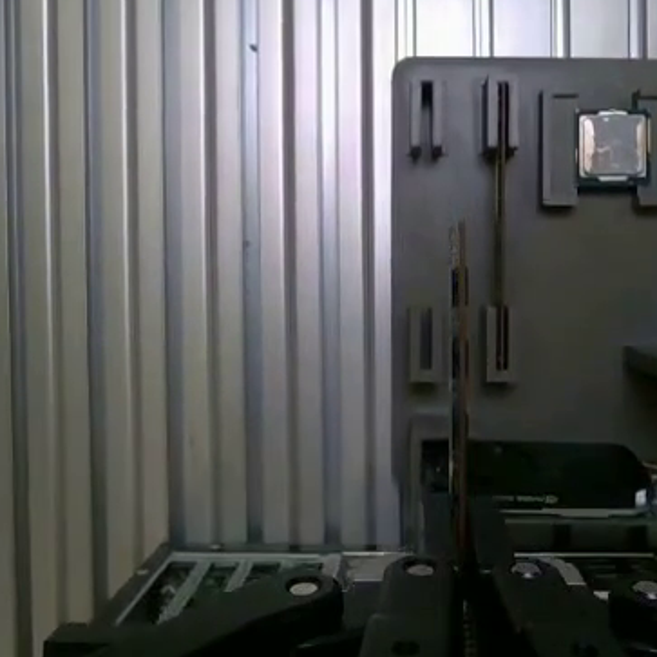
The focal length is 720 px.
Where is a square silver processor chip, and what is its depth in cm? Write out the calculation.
Pixel: (612, 156)
Endpoints: (612, 111), (612, 185)
Size in pixels = 185 - 111 = 74 px
Real size ≈ 3.5 cm
Distance from the camera = focal length · real size / size in pixels = 720 · 3.5 / 74 = 34.1 cm
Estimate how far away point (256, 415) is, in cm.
36.3
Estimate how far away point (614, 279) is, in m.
0.355
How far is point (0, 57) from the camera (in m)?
0.357
